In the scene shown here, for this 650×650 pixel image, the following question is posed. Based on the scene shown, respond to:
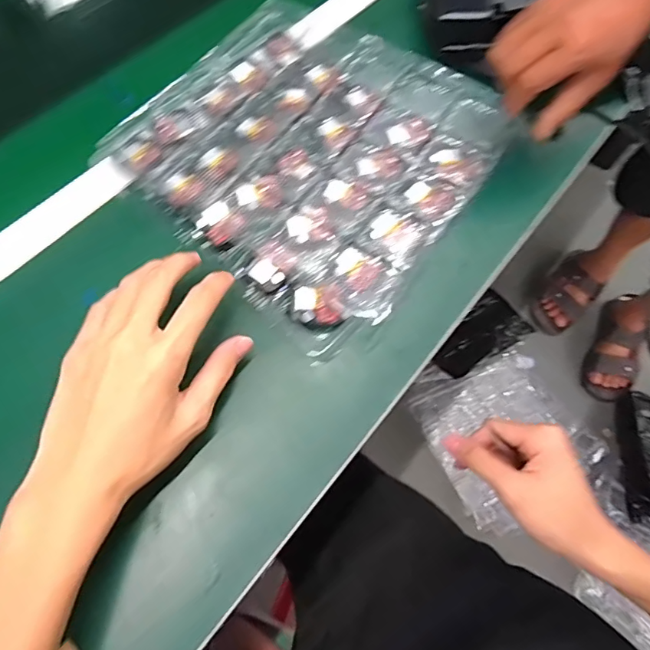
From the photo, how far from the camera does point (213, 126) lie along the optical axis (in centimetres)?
43.4

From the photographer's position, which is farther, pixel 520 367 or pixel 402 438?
pixel 520 367

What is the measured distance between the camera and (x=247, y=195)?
1.361 ft

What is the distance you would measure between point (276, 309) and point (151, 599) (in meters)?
0.209

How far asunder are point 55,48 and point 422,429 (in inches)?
97.71

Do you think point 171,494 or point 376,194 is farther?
point 376,194

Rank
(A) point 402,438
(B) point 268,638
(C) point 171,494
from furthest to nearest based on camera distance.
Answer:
(A) point 402,438
(B) point 268,638
(C) point 171,494

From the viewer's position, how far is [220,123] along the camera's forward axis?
1.428 feet

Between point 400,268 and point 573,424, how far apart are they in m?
0.866

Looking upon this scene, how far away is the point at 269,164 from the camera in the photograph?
1.391 ft

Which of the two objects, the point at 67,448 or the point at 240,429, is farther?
the point at 240,429

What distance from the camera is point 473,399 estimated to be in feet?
3.574

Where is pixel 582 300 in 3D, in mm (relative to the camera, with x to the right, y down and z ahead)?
(593, -64, 1182)

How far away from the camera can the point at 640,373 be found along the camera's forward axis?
43.85 inches

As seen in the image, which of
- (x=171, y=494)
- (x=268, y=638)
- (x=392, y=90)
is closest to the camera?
(x=171, y=494)

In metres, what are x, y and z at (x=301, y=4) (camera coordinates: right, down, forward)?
(-0.064, -0.868, 1.218)

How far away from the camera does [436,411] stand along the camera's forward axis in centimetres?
108.1

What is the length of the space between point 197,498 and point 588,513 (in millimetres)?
300

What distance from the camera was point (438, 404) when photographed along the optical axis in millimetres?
1090

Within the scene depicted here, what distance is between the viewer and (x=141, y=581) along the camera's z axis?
1.067 feet

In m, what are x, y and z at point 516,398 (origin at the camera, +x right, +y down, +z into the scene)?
(0.395, 0.147, 1.076)

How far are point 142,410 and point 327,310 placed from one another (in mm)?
160

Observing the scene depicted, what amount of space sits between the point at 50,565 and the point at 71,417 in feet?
0.249
